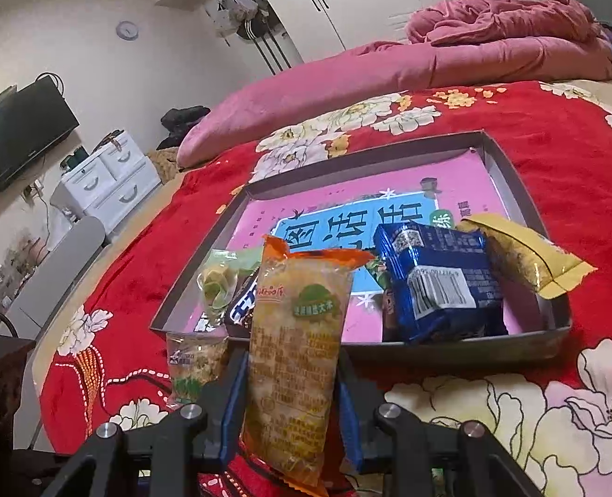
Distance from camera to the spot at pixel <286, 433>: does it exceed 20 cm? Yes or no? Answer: No.
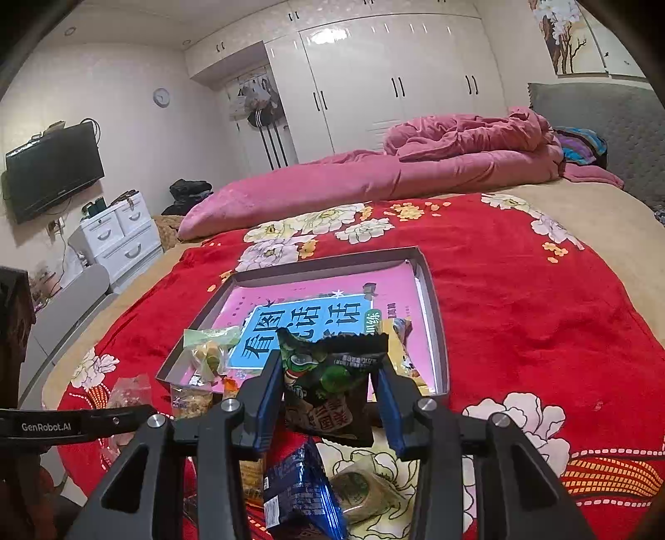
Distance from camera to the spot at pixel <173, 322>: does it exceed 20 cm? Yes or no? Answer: Yes.
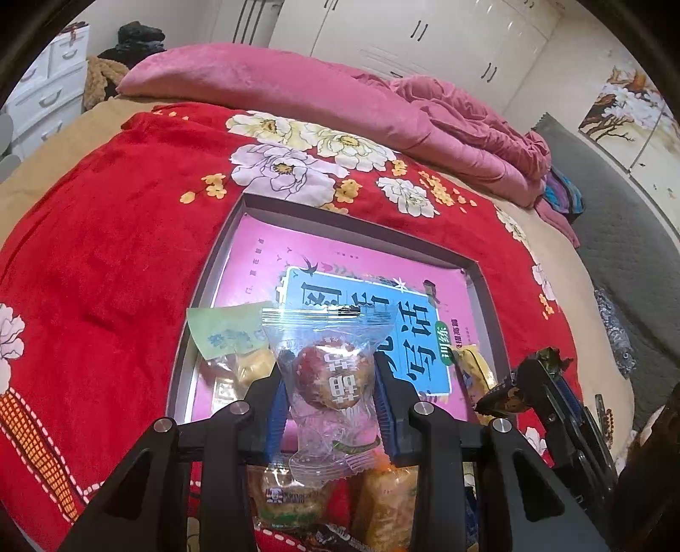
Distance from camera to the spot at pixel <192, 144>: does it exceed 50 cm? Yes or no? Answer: No.
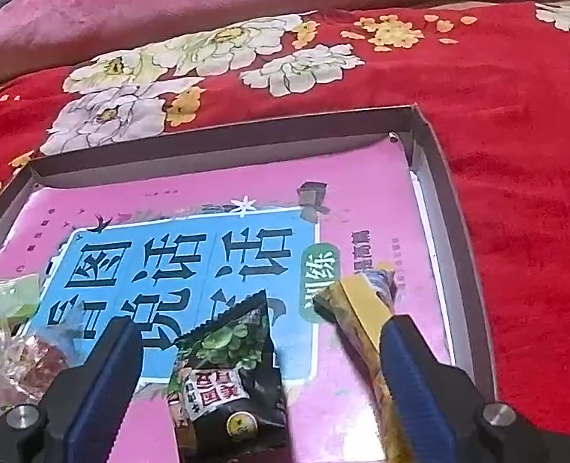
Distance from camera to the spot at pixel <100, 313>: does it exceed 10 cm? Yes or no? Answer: Yes.
